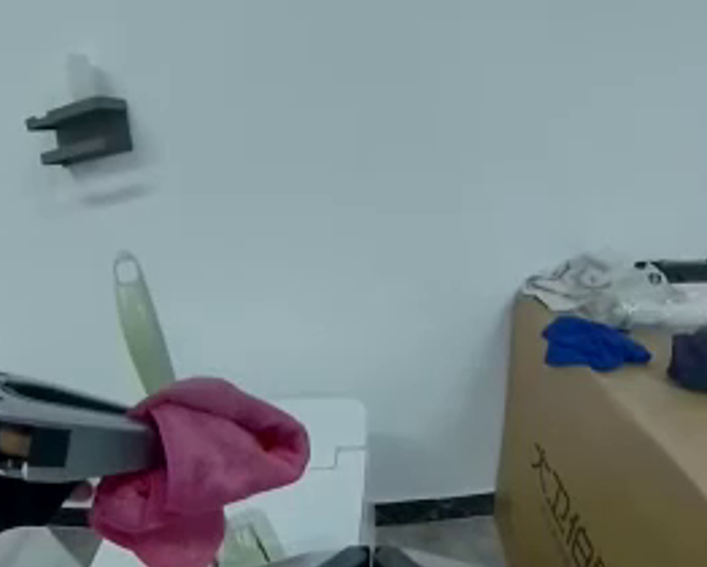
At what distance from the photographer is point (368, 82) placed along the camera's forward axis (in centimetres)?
69.1

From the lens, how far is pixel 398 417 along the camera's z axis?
0.872 meters

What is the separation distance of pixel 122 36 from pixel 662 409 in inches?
40.49

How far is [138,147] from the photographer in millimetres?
726

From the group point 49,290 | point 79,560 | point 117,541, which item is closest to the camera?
point 117,541

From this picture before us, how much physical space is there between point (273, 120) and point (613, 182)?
64.6cm

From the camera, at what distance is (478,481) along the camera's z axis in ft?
3.013

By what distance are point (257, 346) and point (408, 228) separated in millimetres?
387

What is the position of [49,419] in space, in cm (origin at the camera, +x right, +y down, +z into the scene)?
(-13.6, 5.5, 15.2)

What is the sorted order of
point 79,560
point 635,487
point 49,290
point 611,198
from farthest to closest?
point 79,560
point 49,290
point 611,198
point 635,487

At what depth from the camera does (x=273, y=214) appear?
75.8 cm

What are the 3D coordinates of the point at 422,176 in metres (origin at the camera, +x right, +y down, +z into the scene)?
(0.121, -0.194, 0.732)

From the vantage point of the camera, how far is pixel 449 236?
760mm

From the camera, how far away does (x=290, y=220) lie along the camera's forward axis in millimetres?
760

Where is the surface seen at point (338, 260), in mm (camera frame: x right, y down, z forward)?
(-28, -44, 779)

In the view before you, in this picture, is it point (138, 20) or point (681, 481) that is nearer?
point (681, 481)

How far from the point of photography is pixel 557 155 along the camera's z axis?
713 mm

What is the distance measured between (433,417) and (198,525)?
2.424ft

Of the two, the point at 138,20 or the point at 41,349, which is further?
the point at 41,349

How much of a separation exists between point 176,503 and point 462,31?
30.73 inches

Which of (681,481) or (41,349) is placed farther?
(41,349)

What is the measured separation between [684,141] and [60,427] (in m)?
1.027

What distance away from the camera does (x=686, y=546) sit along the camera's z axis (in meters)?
0.262
